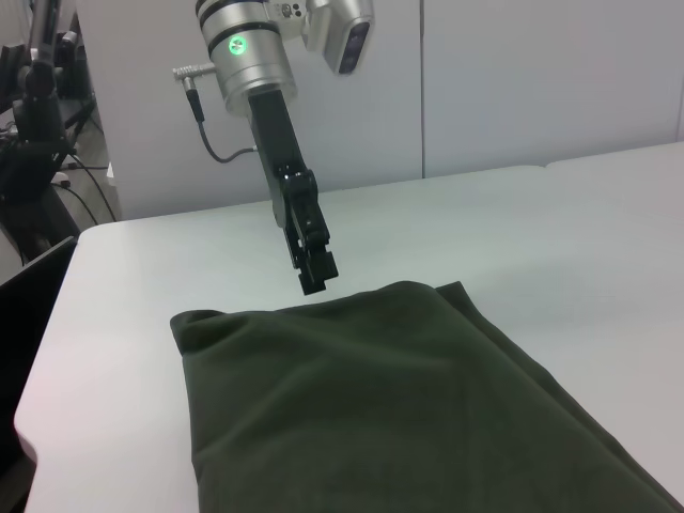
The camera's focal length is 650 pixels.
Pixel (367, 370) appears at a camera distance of 43.8 cm.
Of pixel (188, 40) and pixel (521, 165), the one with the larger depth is pixel (521, 165).
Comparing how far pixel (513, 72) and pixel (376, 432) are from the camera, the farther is pixel (513, 72).
